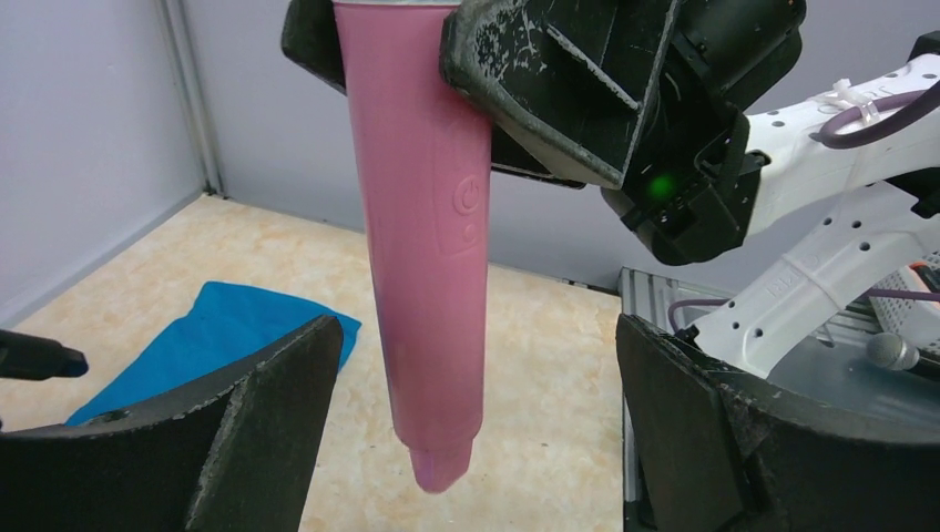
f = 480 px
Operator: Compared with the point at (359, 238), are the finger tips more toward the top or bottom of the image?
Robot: bottom
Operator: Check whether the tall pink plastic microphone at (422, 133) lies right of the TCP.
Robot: no
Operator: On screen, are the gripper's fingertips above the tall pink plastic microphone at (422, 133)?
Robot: no
